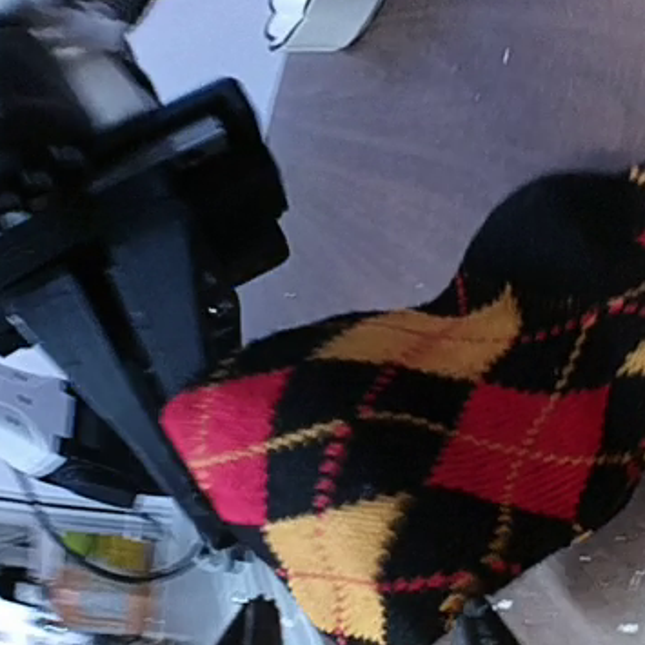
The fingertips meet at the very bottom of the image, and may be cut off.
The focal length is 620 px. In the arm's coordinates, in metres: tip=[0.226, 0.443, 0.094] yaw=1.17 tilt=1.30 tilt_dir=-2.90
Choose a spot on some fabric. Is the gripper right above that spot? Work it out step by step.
Fabric: pixel (402, 458)
Spot straight below the gripper: (410, 623)
Gap right in the picture: about 0.000 m
Gap up in the picture: about 0.029 m
Picture right, in the arm's axes = (cos(yaw), sin(yaw)) = (cos(1.17), sin(1.17)) = (0.390, 0.921)
Picture up, in the arm's axes = (-sin(yaw), cos(yaw)) = (-0.921, 0.390)
Move = gap right * picture right + gap up * picture up = 0.000 * (0.390, 0.921) + 0.029 * (-0.921, 0.390) = (-0.027, 0.011) m
Goal = tip + move = (0.226, 0.443) + (-0.027, 0.011) = (0.199, 0.454) m
Length of the move = sqrt((-0.027)^2 + 0.011^2) = 0.029 m
Lined up (within 0.02 m)? 0.029 >= 0.02, so no
